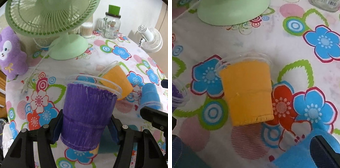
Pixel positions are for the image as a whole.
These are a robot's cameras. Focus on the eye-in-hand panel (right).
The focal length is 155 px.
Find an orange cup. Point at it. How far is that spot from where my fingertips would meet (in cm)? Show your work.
Where the fingertips would meet: at (246, 135), depth ≈ 12.9 cm
Orange cup: at (247, 94), depth ≈ 17.6 cm
Forward = object depth - fingertip depth = 17.6 - 12.9 = 4.7 cm
Right of the fingertips ≈ 0.1 cm
Down from the fingertips ≈ -3.4 cm
Distance = √(forward² + right² + down²) = √(4.7² + 0.1² + (-3.4)²) = 5.8 cm
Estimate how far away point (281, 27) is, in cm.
28.2
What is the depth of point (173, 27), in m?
0.33
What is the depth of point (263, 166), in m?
0.20
